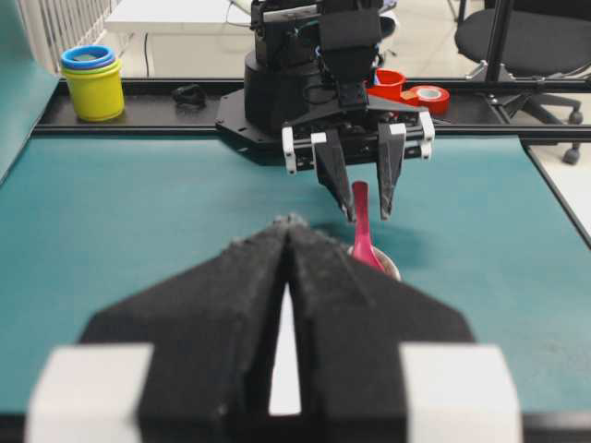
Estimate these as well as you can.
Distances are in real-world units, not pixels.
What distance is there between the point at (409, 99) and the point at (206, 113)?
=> The distance is about 286 millimetres.
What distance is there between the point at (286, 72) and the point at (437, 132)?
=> The distance is about 221 millimetres.
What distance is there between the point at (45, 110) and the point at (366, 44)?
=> The distance is about 533 millimetres.
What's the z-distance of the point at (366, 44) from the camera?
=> Looks like 472 millimetres.
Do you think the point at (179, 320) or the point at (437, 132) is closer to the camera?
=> Pretty sure it's the point at (179, 320).
